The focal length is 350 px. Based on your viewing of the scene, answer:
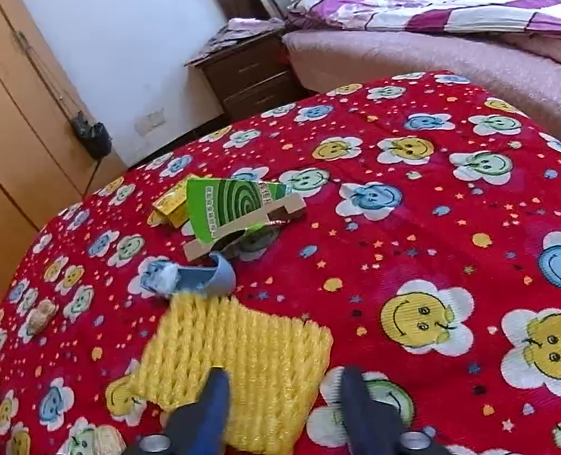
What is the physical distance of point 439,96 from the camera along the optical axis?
0.27 meters

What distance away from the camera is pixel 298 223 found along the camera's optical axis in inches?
7.90

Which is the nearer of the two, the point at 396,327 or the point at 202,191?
the point at 396,327

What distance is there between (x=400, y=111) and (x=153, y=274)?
23.1cm

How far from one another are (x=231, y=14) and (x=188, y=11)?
243 mm

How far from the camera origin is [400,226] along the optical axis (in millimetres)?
167

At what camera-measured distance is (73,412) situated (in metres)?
0.15

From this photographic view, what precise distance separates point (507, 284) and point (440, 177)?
84 millimetres

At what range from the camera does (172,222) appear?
0.809 ft

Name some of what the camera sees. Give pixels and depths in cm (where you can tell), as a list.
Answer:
- grey-blue scrap (189, 277): 18.3 cm
- yellow foam net (240, 359)
- green card packet (234, 213): 21.3 cm
- bed (492, 51): 64.4 cm

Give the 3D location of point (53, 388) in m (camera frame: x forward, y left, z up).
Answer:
(0.172, 0.151, -0.098)

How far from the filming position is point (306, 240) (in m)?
0.19

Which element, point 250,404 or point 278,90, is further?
point 278,90

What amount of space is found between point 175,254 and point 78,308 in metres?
0.09

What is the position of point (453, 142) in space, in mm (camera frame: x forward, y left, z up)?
(206, -113, 61)

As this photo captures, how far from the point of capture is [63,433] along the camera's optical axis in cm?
14.2

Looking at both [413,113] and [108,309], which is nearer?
[108,309]

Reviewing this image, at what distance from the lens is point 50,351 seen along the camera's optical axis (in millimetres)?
203
